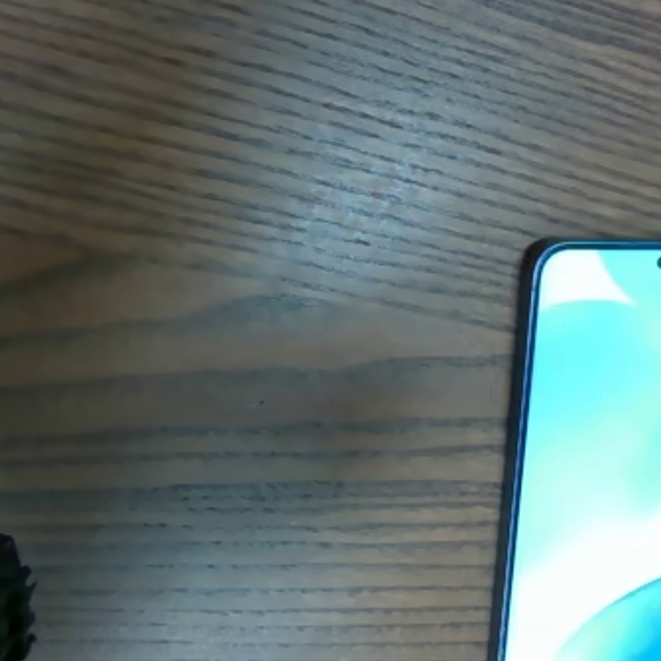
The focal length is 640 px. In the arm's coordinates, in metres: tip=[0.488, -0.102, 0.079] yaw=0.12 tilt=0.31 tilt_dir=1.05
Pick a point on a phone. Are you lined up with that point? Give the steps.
Phone: at (644, 313)
Where the gripper would land: (274, 409)
Gap right in the picture ≈ 0.101 m
Gap up in the picture ≈ 0.026 m
Picture right, in the arm's axes = (cos(yaw), sin(yaw)) = (cos(0.12), sin(0.12)) = (0.993, 0.120)
Picture up, in the arm's axes = (-sin(yaw), cos(yaw)) = (-0.120, 0.993)
Move = gap right · picture right + gap up · picture up = 0.101 · (0.993, 0.120) + 0.026 · (-0.120, 0.993) = (0.097, 0.038) m
New position = tip + move = (0.488, -0.102) + (0.097, 0.038) = (0.585, -0.064) m
Length of the move = √(0.097² + 0.038²) = 0.104 m
Lined up (within 0.02 m)? 0.104 ≥ 0.02, so no
